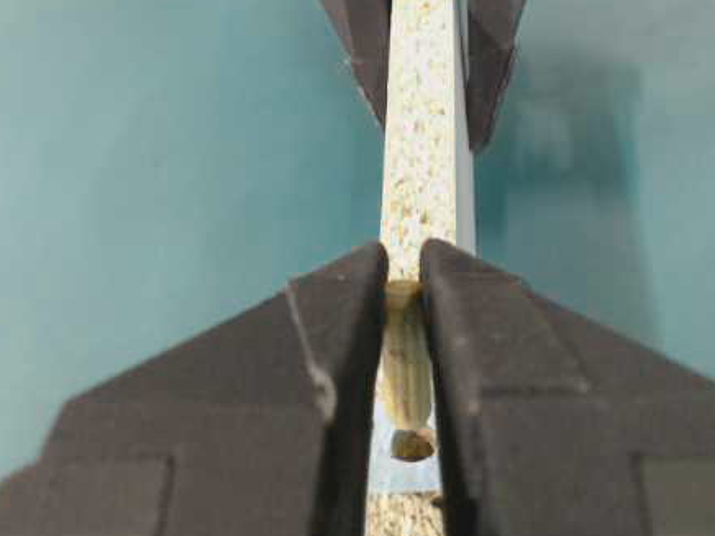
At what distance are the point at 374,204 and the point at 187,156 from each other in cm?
6.9

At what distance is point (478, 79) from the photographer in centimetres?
27.8

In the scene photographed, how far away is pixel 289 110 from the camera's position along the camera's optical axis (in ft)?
1.11

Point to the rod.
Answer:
(404,361)

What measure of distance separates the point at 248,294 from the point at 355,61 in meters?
0.07

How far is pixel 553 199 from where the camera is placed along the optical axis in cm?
28.5

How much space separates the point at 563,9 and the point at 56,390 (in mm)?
195

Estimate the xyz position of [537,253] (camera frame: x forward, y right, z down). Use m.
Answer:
(0.273, 0.046, -0.004)

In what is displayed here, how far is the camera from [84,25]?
402mm

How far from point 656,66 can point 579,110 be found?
29 millimetres

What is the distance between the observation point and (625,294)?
0.26 m

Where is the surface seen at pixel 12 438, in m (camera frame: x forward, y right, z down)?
(0.272, -0.087, 0.043)

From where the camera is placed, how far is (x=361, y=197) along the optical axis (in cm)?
30.3

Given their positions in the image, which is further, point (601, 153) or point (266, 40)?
point (266, 40)

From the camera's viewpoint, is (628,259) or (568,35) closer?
(628,259)

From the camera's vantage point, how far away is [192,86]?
36.0cm

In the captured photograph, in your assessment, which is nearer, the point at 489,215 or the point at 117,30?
the point at 489,215

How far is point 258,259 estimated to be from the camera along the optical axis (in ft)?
0.97
